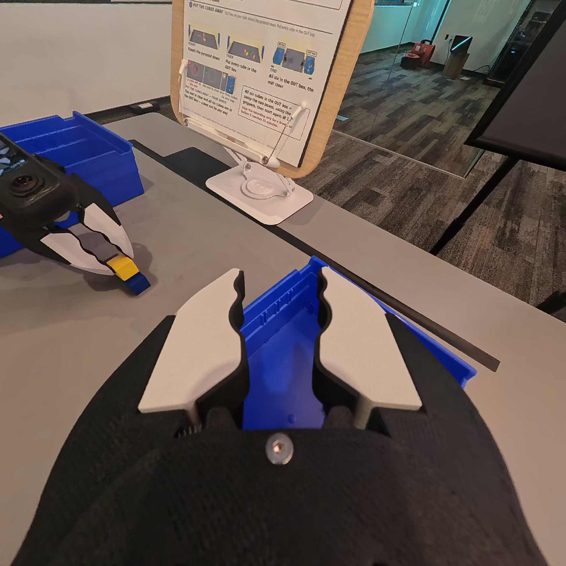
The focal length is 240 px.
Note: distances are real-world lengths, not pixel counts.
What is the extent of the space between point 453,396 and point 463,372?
23.3 centimetres

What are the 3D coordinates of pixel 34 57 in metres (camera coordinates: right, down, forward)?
(-1.967, -1.787, 1.878)

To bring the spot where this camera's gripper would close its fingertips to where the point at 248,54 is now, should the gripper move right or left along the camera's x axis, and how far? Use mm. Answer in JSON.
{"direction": "left", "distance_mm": 49}

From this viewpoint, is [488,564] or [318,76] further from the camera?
[318,76]

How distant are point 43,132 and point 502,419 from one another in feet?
3.07

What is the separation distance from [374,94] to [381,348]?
4802mm

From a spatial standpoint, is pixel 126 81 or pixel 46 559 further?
pixel 126 81

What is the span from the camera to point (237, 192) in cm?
55.1

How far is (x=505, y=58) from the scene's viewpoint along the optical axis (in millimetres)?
4239

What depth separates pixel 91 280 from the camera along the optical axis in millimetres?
382

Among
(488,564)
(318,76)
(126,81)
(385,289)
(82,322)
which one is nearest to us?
(488,564)

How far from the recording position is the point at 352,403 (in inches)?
2.57

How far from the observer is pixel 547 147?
542mm

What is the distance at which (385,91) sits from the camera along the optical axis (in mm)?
3783

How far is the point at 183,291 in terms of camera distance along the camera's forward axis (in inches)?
15.09

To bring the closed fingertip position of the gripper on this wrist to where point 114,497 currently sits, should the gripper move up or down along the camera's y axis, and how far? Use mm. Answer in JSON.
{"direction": "down", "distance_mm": 46}

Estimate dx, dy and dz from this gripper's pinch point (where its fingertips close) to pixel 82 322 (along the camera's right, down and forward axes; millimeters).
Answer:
(-285, 63, 193)

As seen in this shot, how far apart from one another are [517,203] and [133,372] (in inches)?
113.65

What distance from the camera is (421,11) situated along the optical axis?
492.2 centimetres

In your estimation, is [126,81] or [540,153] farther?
[126,81]

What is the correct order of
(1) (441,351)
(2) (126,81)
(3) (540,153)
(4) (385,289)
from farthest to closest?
(2) (126,81)
(3) (540,153)
(4) (385,289)
(1) (441,351)

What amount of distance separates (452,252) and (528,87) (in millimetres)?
1256

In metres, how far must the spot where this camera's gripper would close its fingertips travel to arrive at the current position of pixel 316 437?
0.10

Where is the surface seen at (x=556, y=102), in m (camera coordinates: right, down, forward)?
(0.564, -0.372, 0.489)

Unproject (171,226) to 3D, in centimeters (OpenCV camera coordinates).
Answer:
(-22.0, -11.2, 47.0)

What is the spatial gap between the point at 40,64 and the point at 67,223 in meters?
2.72

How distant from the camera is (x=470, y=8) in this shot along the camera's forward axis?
14.446 feet
